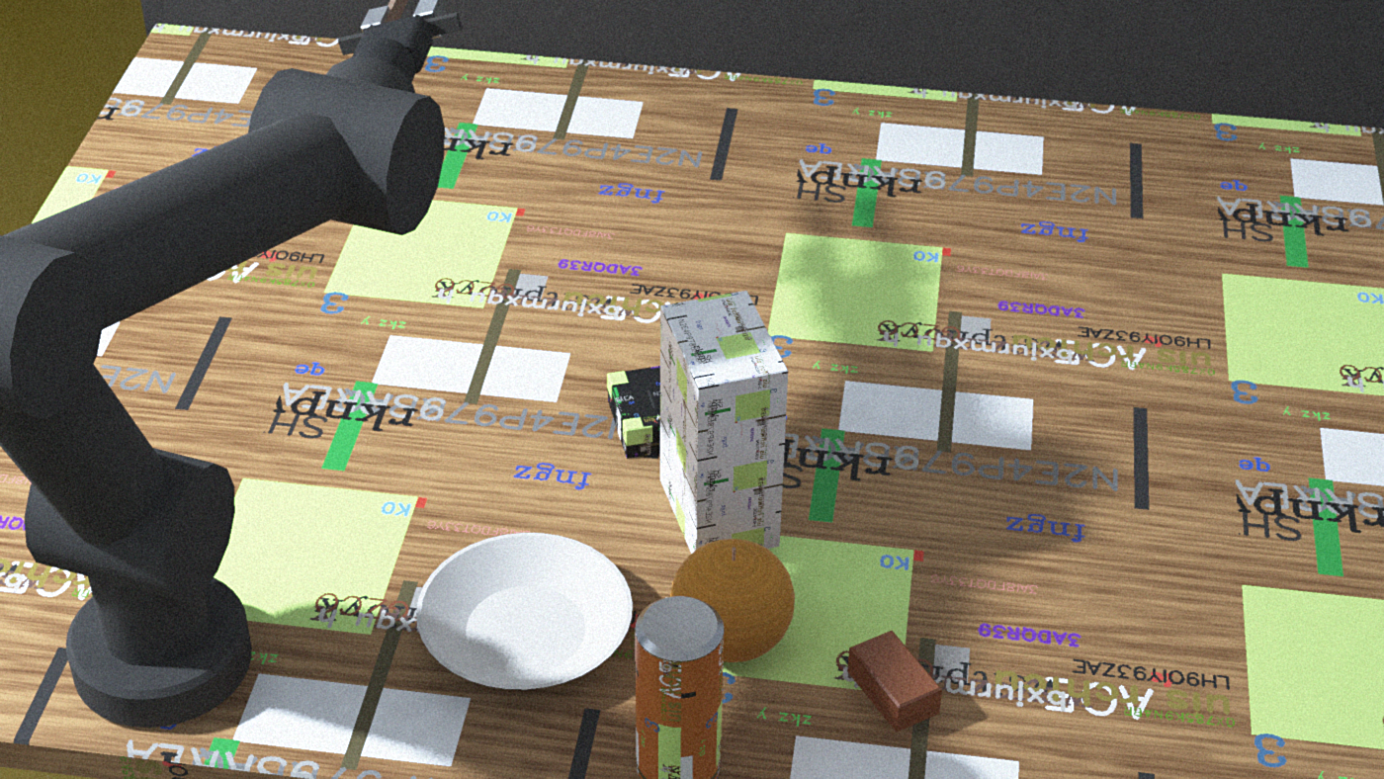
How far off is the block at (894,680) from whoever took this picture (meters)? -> About 1.43 meters
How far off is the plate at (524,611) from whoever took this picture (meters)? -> About 1.50 meters
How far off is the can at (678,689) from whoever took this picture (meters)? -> About 1.32 meters
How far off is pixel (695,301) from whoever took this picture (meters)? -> About 1.51 meters
